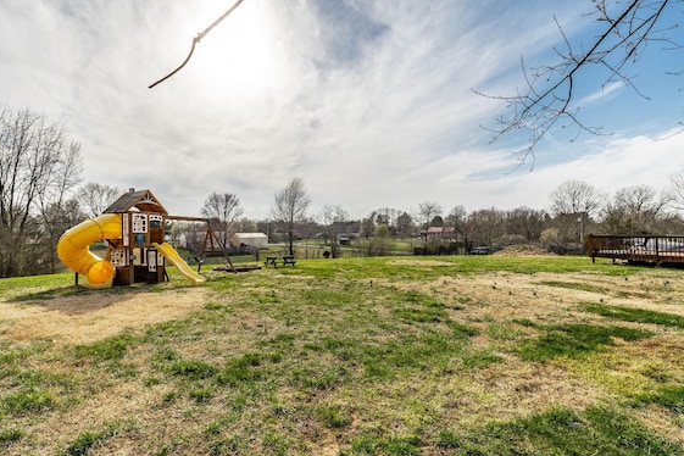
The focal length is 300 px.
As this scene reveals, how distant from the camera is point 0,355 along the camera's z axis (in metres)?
4.24

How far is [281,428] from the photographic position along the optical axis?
9.38 ft

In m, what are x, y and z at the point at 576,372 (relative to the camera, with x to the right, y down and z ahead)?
(3.14, 1.96, 4.24)

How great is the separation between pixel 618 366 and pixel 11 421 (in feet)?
24.2

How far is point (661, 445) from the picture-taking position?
2750mm

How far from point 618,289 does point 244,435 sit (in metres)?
12.6

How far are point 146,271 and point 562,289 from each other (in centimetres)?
1520

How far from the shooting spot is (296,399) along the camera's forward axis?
11.2 ft

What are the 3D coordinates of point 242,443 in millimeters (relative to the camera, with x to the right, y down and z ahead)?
(-907, 1941, 2615)

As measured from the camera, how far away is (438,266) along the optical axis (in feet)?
58.4

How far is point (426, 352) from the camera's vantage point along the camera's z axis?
4.85 metres

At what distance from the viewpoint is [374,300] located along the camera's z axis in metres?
8.65

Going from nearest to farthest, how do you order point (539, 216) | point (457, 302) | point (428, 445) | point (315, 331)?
point (428, 445), point (315, 331), point (457, 302), point (539, 216)

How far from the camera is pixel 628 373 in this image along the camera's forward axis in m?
4.21

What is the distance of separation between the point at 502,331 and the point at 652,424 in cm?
298

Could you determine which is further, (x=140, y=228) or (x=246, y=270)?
(x=246, y=270)

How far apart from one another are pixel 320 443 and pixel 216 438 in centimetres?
96

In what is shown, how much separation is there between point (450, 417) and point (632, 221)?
43214 mm

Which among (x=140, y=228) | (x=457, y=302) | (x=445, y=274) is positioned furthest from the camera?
(x=445, y=274)

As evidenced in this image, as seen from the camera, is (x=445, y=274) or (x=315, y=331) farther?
(x=445, y=274)

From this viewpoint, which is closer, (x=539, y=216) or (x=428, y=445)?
(x=428, y=445)

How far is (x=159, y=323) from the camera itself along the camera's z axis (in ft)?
19.9

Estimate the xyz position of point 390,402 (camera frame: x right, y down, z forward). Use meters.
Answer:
(0.53, 1.96, 3.37)
